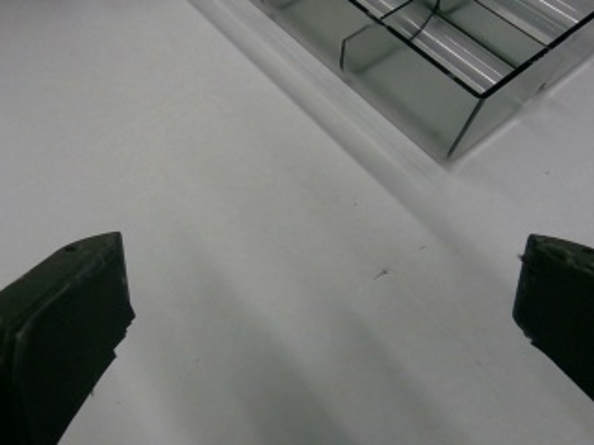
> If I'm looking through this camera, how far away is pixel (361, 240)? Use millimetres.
156 millimetres
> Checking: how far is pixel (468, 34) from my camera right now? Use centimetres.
19.4 centimetres
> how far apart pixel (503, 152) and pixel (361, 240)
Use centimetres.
7.5 centimetres
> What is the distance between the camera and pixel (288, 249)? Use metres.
0.154 metres
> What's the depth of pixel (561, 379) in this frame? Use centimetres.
13.5 centimetres
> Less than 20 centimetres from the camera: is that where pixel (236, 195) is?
yes
